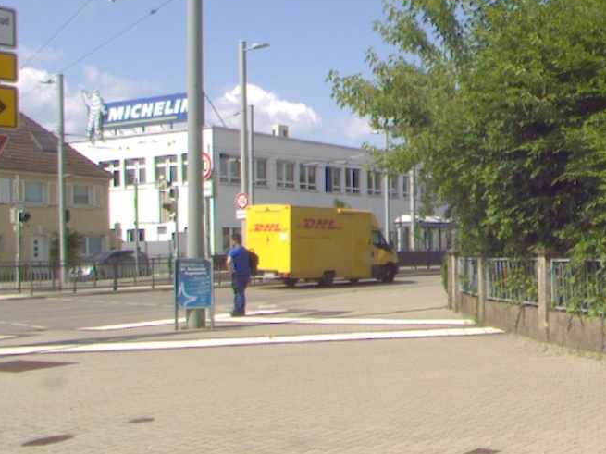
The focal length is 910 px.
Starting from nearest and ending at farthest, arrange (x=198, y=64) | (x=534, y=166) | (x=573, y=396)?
(x=573, y=396), (x=534, y=166), (x=198, y=64)

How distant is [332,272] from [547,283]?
872 inches

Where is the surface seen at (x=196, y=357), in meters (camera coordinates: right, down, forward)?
(-1.31, 1.63, 12.39)

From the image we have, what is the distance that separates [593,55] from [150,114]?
63617mm

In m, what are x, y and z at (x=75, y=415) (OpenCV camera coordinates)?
(-1.92, 1.59, 8.57)

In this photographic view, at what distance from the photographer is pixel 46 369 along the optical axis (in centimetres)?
1190

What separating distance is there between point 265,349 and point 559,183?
15.5 ft

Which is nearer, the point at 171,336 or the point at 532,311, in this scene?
the point at 532,311

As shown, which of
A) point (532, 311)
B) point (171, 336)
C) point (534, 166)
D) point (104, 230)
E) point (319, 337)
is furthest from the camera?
point (104, 230)

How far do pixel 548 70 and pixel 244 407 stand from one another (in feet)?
17.8

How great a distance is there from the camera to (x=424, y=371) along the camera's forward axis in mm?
10073

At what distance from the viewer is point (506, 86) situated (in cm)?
1163

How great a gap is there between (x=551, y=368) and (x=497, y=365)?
27.0 inches

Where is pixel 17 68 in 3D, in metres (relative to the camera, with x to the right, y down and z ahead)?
(-4.25, -2.34, 15.46)

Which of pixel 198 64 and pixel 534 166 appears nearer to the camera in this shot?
pixel 534 166

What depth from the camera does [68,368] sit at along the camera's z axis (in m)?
11.9

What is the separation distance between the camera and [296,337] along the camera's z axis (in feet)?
48.0

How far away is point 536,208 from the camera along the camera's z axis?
1224cm

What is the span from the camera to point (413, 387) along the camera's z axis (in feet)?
29.0

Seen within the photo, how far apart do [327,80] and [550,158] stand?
5.69 m

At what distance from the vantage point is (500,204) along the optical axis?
13.8 metres

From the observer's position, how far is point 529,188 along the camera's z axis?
12.2 meters
